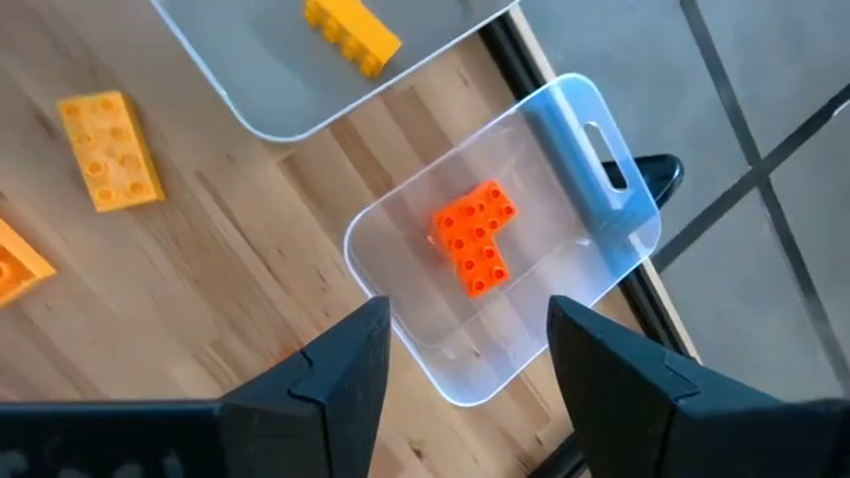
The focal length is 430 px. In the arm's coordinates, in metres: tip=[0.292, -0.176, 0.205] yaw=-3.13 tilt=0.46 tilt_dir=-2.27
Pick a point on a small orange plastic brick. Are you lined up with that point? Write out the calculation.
Small orange plastic brick: pixel (98, 117)
Spot straight below the gripper: (358, 260)
Offset right in the picture: about -0.150 m
Offset up in the picture: about 0.085 m
Picture right, in the arm's axes = (cos(yaw), sin(yaw)) = (cos(-3.13), sin(-3.13)) = (-1.000, -0.012)
Picture up, in the arm's axes = (-sin(yaw), cos(yaw)) = (0.012, -1.000)
Move = offset right * picture right + offset up * picture up = -0.150 * (-1.000, -0.012) + 0.085 * (0.012, -1.000) = (0.151, -0.083) m
New position = tip + move = (0.292, -0.176) + (0.151, -0.083) = (0.443, -0.259) m
Length of the move = sqrt(0.151^2 + (-0.083)^2) = 0.172 m
Lined up (within 0.02 m)? 0.172 >= 0.02, so no
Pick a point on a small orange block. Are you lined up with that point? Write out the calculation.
Small orange block: pixel (473, 218)
Spot straight below the gripper: (358, 260)
Offset right in the picture: about 0.070 m
Offset up in the picture: about 0.029 m
Picture right, in the arm's axes = (cos(yaw), sin(yaw)) = (cos(-3.13), sin(-3.13)) = (-1.000, -0.012)
Picture up, in the arm's axes = (-sin(yaw), cos(yaw)) = (0.012, -1.000)
Move = offset right * picture right + offset up * picture up = 0.070 * (-1.000, -0.012) + 0.029 * (0.012, -1.000) = (-0.070, -0.030) m
New position = tip + move = (0.292, -0.176) + (-0.070, -0.030) = (0.222, -0.206) m
Length of the move = sqrt((-0.070)^2 + (-0.030)^2) = 0.076 m
Lined up (within 0.02 m)? 0.076 >= 0.02, so no
